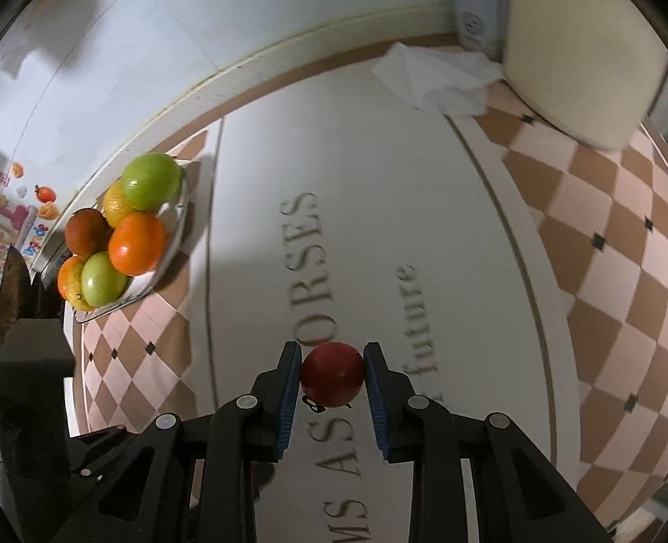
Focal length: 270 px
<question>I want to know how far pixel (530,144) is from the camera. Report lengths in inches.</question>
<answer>It's 6.3 inches away.</answer>
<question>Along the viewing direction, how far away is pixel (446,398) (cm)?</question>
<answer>About 13.4 centimetres.</answer>
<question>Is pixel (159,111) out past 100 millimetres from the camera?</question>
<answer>yes</answer>
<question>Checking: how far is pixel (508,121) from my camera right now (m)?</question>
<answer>Maybe 0.170 metres.</answer>
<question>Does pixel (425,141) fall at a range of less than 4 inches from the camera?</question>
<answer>no</answer>
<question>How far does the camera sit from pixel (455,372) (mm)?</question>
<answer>That's 137 millimetres.</answer>
